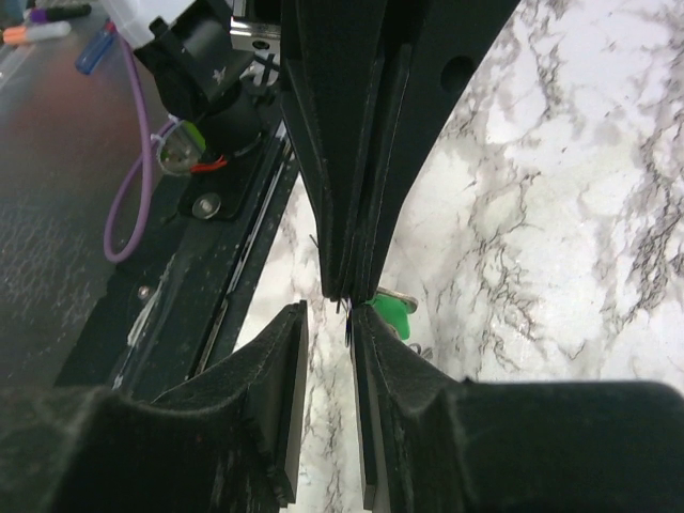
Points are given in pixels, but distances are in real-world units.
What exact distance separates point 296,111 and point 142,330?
29.6 cm

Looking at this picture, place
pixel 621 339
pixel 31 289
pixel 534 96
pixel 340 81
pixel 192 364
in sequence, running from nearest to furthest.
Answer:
pixel 340 81
pixel 621 339
pixel 192 364
pixel 534 96
pixel 31 289

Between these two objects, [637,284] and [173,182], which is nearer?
[637,284]

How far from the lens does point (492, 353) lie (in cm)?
29.5

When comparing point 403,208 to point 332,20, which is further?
point 403,208

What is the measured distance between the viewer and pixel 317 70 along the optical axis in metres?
0.094

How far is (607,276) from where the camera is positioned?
0.988 feet

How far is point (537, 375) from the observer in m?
0.281

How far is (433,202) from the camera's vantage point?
0.364 meters

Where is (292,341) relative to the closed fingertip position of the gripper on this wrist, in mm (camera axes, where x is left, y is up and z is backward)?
(10, -5, 26)

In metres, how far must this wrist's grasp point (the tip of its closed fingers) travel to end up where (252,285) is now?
0.232

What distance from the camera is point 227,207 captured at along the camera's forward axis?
1.335 feet

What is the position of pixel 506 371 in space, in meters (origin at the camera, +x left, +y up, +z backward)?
(-0.111, -0.077, -0.287)

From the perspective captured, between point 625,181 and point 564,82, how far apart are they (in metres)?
0.123

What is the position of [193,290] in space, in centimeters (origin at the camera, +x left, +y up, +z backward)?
(13.7, -2.8, -38.0)

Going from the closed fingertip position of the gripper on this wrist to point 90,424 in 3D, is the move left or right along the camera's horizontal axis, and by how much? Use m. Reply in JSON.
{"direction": "left", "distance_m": 0.016}

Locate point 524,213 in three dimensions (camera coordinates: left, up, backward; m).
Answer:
(-0.146, 0.038, -0.340)

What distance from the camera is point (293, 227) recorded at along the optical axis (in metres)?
0.386

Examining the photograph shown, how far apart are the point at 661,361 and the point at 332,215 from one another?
26.8 centimetres

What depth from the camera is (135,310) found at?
0.379 m

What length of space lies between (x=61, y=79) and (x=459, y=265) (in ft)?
2.073

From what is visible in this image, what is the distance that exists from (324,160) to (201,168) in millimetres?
363

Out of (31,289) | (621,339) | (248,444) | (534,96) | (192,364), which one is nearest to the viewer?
(248,444)

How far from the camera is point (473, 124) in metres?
0.395

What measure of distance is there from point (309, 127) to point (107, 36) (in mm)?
653

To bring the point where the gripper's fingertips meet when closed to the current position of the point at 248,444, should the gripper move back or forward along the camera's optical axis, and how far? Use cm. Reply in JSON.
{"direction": "back", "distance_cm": 7.6}
